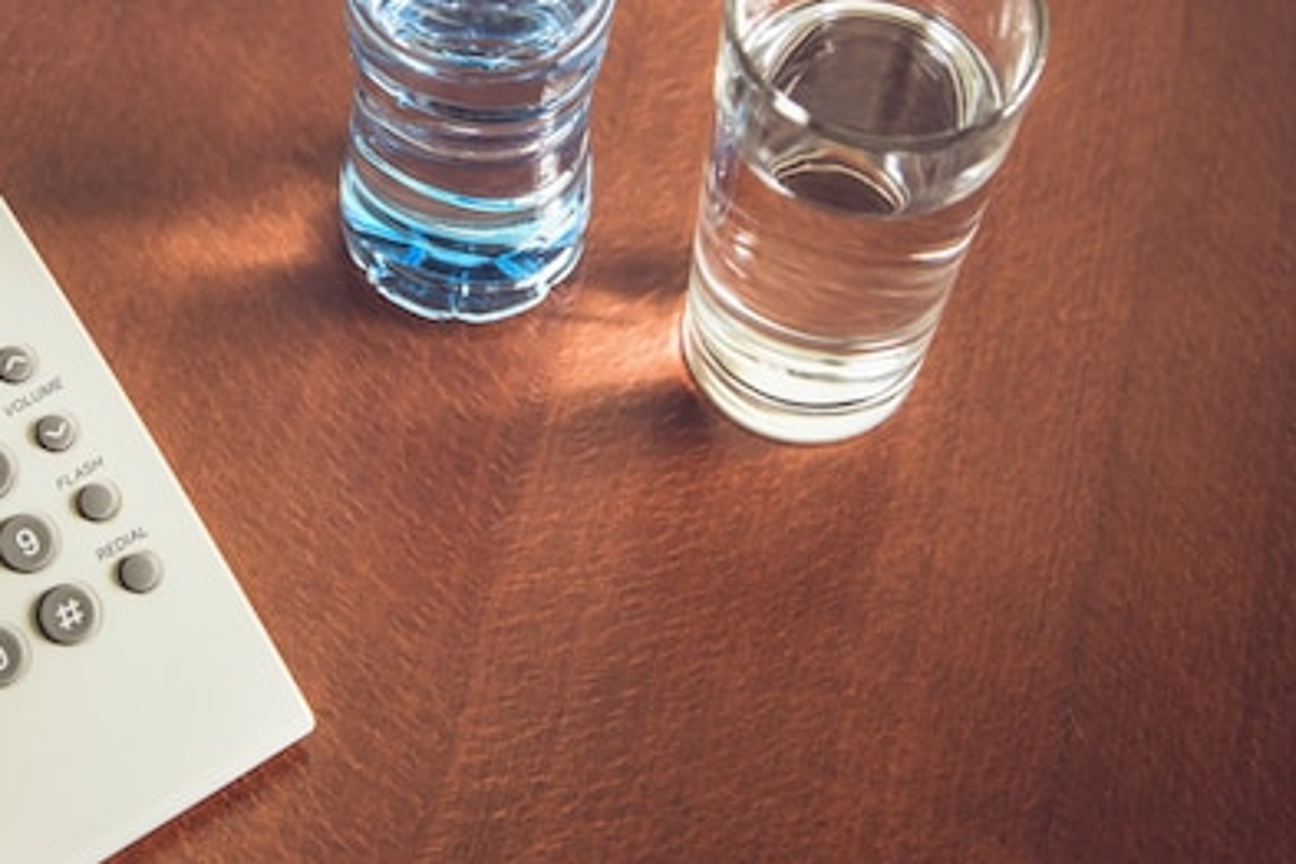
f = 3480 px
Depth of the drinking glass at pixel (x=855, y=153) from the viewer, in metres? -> about 0.778 metres
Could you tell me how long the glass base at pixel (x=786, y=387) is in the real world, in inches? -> about 2.1 inches
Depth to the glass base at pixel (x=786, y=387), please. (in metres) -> about 0.849 metres
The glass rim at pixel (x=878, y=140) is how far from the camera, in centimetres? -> about 75.4 centimetres
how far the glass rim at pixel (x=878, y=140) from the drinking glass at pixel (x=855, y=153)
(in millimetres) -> about 25 millimetres
